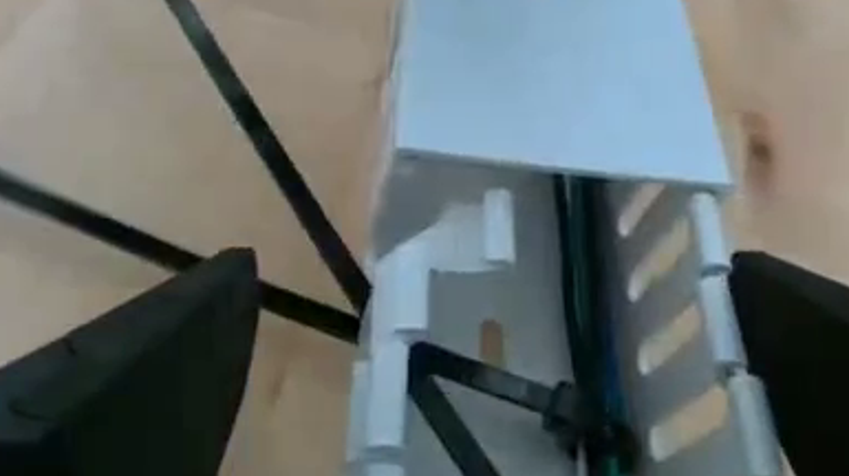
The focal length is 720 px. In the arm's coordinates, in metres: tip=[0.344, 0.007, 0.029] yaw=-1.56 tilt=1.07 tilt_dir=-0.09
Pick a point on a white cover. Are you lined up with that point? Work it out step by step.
White cover: pixel (552, 69)
Going straight down, the gripper lands at: (465, 363)
Gap right in the picture ≈ 0.005 m
Gap up in the picture ≈ 0.028 m
Picture right, in the arm's axes = (cos(yaw), sin(yaw)) = (cos(-1.56), sin(-1.56)) = (0.011, -1.000)
Picture up, in the arm's axes = (-sin(yaw), cos(yaw)) = (1.000, 0.011)
Move = gap right · picture right + gap up · picture up = 0.005 · (0.011, -1.000) + 0.028 · (1.000, 0.011) = (0.028, -0.005) m
New position = tip + move = (0.344, 0.007) + (0.028, -0.005) = (0.372, 0.002) m
Length of the move = √(0.028² + (-0.005)²) = 0.028 m
Lined up (within 0.02 m)? 0.028 ≥ 0.02, so no
